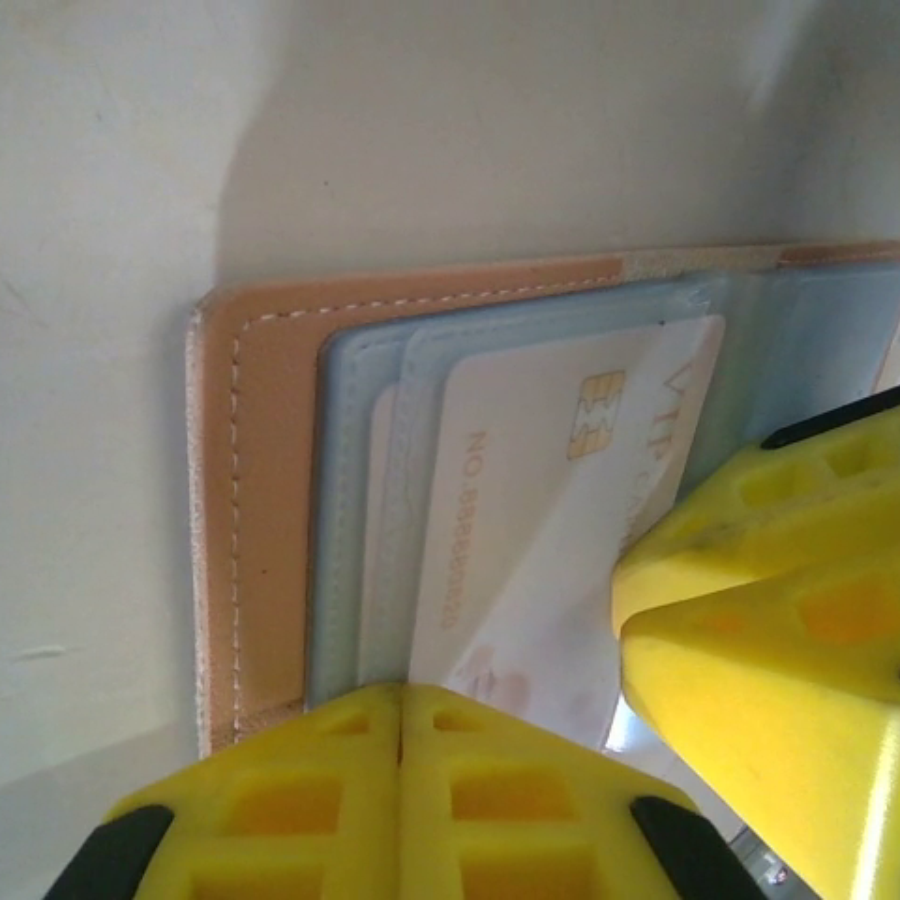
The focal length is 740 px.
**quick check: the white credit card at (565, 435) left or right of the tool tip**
Right, as far as I can tell.

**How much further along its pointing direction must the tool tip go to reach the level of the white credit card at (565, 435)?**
Roughly 1.8 cm.

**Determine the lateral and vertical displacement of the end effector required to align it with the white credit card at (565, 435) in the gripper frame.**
It's 2.1 cm right and 3.2 cm up.

